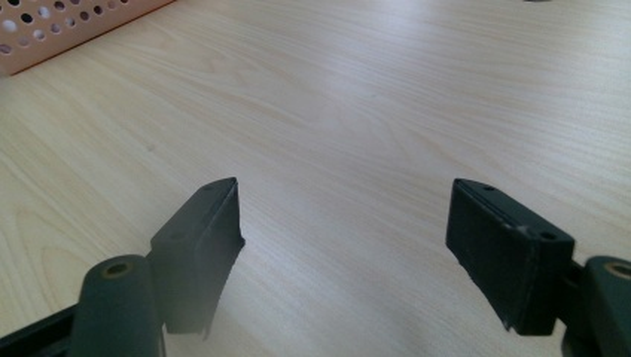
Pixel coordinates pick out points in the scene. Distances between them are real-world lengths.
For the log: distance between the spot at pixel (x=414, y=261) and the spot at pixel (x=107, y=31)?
39.0 centimeters

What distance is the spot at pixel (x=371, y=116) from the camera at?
22.4 centimeters

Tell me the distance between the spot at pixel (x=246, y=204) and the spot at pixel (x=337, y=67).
14.6 centimeters

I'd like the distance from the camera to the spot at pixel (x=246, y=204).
18.5 centimeters

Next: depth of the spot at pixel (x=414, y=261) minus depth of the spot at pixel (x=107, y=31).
-19.4 centimeters

